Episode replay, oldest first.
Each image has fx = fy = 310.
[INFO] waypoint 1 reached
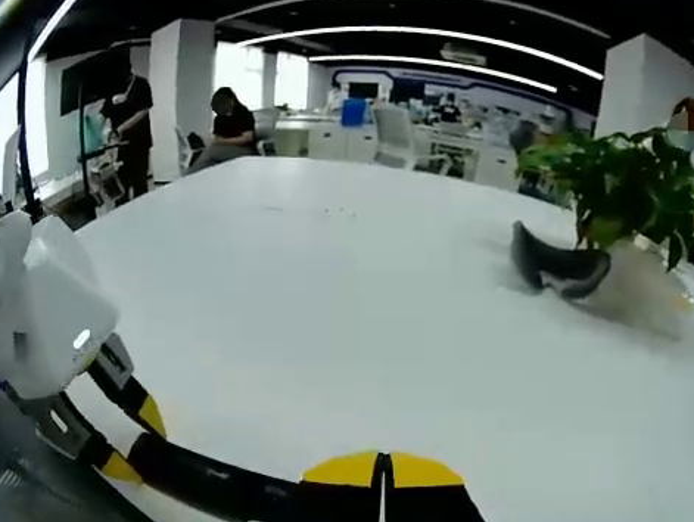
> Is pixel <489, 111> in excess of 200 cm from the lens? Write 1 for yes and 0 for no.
1
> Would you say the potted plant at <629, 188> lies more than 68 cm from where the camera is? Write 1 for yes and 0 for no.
0
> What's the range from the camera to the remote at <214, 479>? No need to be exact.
16 cm
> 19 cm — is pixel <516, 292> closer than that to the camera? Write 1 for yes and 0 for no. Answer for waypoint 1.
0
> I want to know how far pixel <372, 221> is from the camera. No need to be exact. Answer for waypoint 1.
61 cm
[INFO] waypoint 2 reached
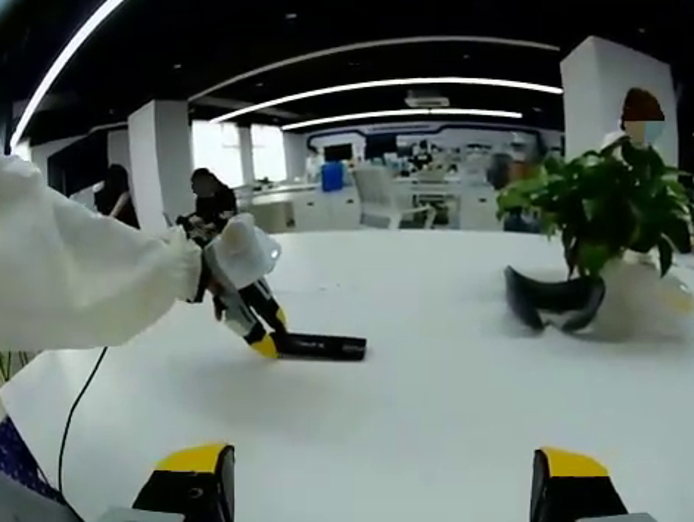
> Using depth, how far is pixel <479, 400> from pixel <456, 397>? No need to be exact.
3 cm
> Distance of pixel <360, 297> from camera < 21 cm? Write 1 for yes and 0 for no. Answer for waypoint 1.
0
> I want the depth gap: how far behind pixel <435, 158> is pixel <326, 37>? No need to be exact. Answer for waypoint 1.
195 cm
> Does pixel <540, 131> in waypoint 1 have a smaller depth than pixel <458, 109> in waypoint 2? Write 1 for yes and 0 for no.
1
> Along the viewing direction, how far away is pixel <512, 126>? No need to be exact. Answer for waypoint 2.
428 cm
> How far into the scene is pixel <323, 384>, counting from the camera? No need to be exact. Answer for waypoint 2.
36 cm
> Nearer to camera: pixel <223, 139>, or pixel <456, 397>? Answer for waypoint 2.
pixel <456, 397>
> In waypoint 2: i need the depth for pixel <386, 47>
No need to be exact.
315 cm
